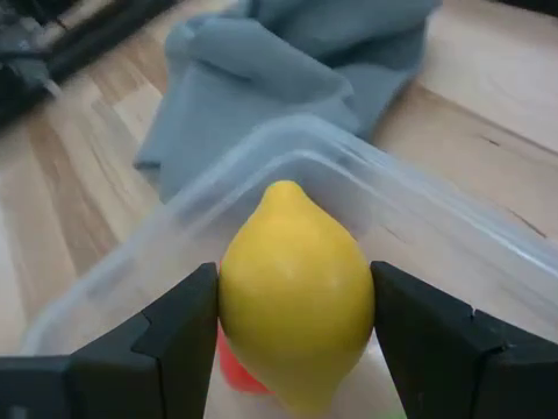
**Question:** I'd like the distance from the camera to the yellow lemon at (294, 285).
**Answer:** Roughly 3.5 inches.

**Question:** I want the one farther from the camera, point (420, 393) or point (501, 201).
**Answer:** Point (501, 201).

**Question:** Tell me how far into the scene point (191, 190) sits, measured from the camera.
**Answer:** Roughly 6.8 inches.

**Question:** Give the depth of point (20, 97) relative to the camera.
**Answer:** Roughly 15.3 inches.

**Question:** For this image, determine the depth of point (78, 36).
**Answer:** Roughly 17.1 inches.

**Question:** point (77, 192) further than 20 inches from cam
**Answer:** No.

